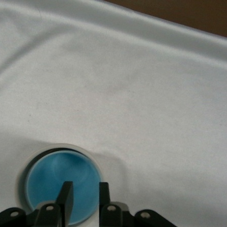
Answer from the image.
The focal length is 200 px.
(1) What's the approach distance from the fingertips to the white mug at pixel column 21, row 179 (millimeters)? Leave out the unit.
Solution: 35
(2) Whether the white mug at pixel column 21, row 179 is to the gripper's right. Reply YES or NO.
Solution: NO
